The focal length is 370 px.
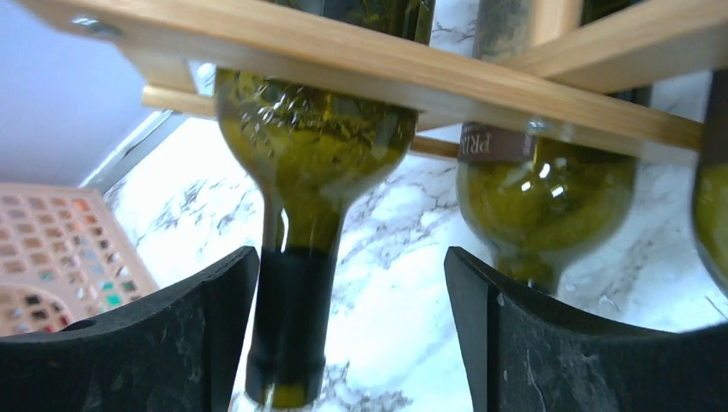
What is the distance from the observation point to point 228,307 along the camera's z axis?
0.117 metres

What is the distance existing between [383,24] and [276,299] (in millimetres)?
97

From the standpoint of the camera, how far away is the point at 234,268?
12.3 centimetres

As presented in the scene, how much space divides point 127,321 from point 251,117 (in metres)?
0.066

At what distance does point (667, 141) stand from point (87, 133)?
497 mm

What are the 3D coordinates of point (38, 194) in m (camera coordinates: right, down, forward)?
(-0.355, -0.015, 0.398)

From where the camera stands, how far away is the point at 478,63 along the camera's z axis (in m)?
0.083

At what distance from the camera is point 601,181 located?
142 millimetres

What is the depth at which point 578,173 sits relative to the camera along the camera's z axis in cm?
14.0

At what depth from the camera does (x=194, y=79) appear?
14.4 cm

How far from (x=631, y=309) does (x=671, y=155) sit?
0.478 feet

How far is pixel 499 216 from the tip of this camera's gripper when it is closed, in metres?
0.064

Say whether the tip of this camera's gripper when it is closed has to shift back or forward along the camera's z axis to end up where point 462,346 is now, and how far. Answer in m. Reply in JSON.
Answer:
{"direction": "back", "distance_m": 0.022}

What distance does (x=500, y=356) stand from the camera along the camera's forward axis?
9.1 centimetres

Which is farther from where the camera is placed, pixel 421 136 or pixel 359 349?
pixel 359 349

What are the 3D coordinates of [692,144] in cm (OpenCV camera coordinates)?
(9.2, -1.8, 10.4)

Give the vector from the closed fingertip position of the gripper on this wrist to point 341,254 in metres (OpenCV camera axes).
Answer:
(-0.015, 0.019, 0.158)

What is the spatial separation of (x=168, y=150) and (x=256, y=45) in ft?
1.274

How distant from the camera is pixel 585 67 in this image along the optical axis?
8.1 centimetres

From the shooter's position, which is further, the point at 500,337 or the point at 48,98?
the point at 48,98

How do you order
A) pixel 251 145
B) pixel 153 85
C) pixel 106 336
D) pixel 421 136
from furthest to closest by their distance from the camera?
pixel 421 136, pixel 153 85, pixel 251 145, pixel 106 336

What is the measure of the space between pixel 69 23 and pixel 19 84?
0.356 metres

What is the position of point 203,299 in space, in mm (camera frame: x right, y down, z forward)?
(-44, 24, 100)

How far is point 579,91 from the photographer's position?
92mm

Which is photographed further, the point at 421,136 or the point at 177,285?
the point at 421,136

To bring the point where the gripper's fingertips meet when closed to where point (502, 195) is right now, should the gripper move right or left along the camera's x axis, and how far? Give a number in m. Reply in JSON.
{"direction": "right", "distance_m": 0.061}

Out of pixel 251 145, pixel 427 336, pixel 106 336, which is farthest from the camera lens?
pixel 427 336
